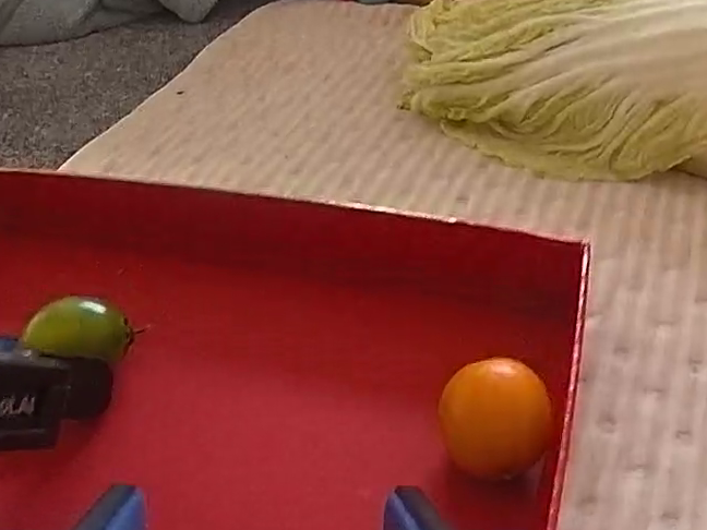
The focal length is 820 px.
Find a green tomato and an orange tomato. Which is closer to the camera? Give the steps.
Green tomato: at (79, 328), depth ≈ 25.6 cm
Orange tomato: at (492, 414), depth ≈ 20.7 cm
Comparison: 20.7 < 25.6
Closer: orange tomato
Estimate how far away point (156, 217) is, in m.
0.301
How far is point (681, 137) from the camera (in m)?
0.297
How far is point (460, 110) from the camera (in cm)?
35.4
